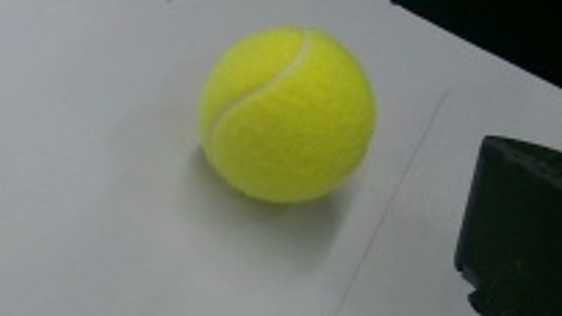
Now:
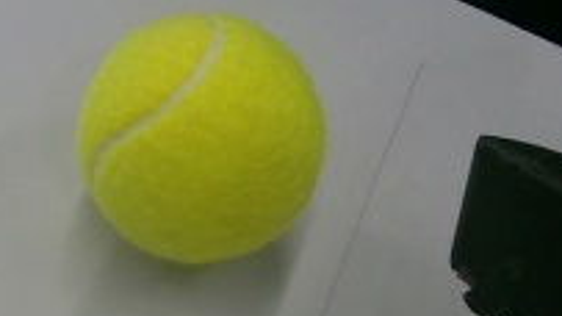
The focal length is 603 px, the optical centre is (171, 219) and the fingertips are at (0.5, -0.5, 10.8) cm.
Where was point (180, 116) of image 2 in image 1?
[282, 88]
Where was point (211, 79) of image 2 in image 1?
[303, 65]
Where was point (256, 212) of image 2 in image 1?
[327, 158]
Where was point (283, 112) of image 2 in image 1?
[350, 92]
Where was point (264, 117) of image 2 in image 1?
[337, 93]
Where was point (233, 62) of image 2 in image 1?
[318, 56]
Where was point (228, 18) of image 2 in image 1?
[313, 31]
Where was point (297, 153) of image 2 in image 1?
[358, 121]
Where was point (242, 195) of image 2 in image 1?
[319, 144]
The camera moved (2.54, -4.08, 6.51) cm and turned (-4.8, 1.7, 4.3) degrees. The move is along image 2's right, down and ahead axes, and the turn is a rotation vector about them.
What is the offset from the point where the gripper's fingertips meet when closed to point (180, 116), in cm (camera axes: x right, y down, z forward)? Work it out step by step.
In image 1: (282, 88)
Lens distortion: small
With the camera's turn undone = (282, 88) rotated by (4.8, -1.7, -4.3) degrees = (254, 27)
Disparity in y = 27 - 116 = -89 px
Pixels from centre = 27 - 219 = -192 px
Depth = (focal length * move down - pixels from centre * move ahead) / disparity = (603 * (-4.08) - (-192) * 6.51) / (-89) = (-2460.24 - (-1249.92)) / (-89) = -1210.32 / (-89) = 13.6 cm
Right of the camera = (x - centre x) * depth / focal length = (180 - 171) * 13.6 / 603 = 0.2 cm
Down from the camera = (y - centre y) * depth / focal length = (116 - 219) * 13.6 / 603 = -2.3 cm
Offset = (right, down, depth) - fingertips = (0.2, -2.3, 13.6) - (0.5, -0.5, 10.8) = (-0.3, -1.8, 2.8) cm
Would closing now pinch that exact spot? no
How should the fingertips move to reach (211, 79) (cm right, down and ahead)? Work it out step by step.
In image 1: (303, 65)
Lens distortion: small
With the camera's turn undone = (303, 65) rotated by (4.8, -1.7, -4.3) degrees = (274, 2)
Disparity in y = 2 - 79 = -77 px
Pixels from centre = 2 - 219 = -217 px
Depth = (focal length * move down - pixels from centre * move ahead) / disparity = (603 * (-4.08) - (-217) * 6.51) / (-77) = (-2460.24 - (-1412.67)) / (-77) = -1047.57 / (-77) = 13.6 cm
Right of the camera = (x - centre x) * depth / focal length = (211 - 171) * 13.6 / 603 = 0.9 cm
Down from the camera = (y - centre y) * depth / focal length = (79 - 219) * 13.6 / 603 = -3.2 cm
Offset = (right, down, depth) - fingertips = (0.9, -3.2, 13.6) - (0.5, -0.5, 10.8) = (0.4, -2.7, 2.8) cm
Would closing now pinch that exact spot? no
